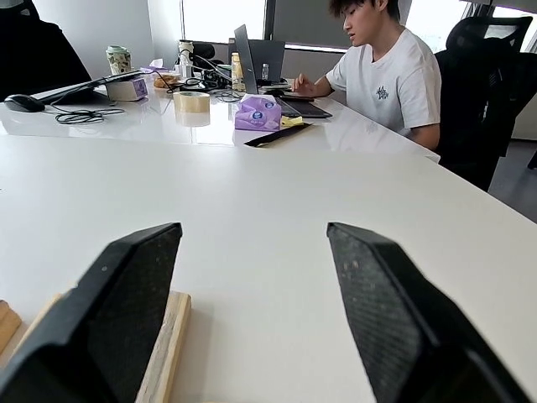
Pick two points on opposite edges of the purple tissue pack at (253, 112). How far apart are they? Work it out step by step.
Real size ≈ 10.5 cm
Edge pixels: (238, 111), (281, 114)
Size in the image = sqrt((281 - 238)^2 + (114 - 111)^2) = 43 px
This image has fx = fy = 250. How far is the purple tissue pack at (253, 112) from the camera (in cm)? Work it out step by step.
Depth = focal length * real size / size in the image = 250 * 10.5 / 43 = 61.0 cm
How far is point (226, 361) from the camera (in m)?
0.159
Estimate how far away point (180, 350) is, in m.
0.162
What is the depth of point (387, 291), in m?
0.062
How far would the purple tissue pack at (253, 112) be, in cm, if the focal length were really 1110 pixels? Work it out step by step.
Depth = focal length * real size / size in the image = 1110 * 10.5 / 43 = 271.0 cm
